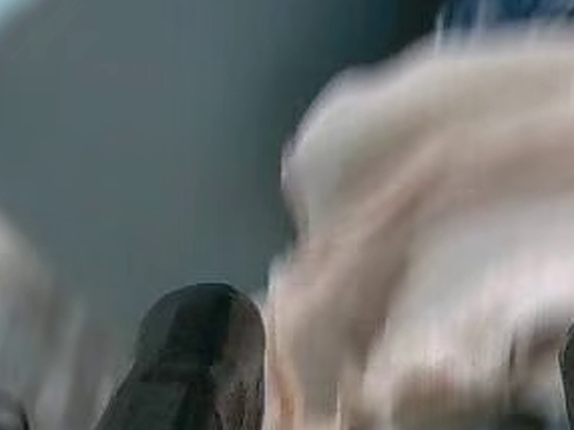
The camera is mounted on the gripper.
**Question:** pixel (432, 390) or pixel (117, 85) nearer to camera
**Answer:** pixel (432, 390)

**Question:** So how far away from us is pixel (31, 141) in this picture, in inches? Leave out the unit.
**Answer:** 8.5

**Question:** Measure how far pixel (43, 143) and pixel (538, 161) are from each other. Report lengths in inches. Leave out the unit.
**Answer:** 5.1

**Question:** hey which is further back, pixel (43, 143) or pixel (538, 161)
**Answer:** pixel (43, 143)

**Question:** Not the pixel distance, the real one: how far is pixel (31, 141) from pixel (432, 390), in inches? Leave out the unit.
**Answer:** 4.9

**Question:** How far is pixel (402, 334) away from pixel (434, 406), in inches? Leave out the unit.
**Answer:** 0.8

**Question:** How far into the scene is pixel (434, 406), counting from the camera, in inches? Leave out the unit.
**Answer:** 5.7

